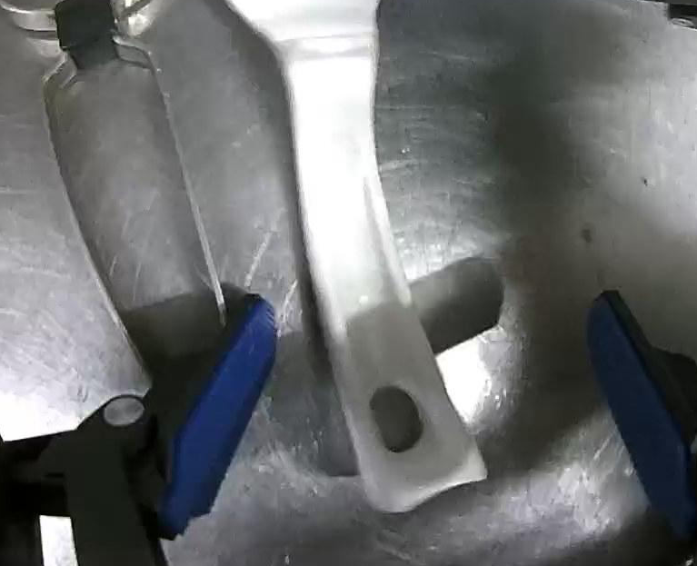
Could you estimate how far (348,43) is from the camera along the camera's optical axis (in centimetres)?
13.4

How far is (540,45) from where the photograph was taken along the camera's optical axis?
161mm

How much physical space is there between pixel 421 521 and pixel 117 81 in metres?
0.141

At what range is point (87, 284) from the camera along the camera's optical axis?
130 mm

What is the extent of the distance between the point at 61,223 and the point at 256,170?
0.053 m

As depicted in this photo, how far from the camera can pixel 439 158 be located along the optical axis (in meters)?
0.151

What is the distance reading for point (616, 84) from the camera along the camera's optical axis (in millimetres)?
167

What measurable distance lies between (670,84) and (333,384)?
16.0 cm

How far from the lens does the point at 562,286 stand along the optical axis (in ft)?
0.515

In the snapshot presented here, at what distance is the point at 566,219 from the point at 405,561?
0.111 metres

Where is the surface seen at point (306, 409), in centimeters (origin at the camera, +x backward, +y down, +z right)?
(-13.9, 3.2, -1.1)

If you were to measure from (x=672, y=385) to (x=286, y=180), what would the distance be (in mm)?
101

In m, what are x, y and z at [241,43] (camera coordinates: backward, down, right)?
(-0.140, -0.063, -0.031)

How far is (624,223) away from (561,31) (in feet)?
0.224

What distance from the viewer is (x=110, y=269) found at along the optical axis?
0.130 meters

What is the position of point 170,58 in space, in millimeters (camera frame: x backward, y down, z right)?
(-135, -57, -49)

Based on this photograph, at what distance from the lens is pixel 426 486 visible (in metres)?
0.128

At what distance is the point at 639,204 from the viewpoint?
16.5cm
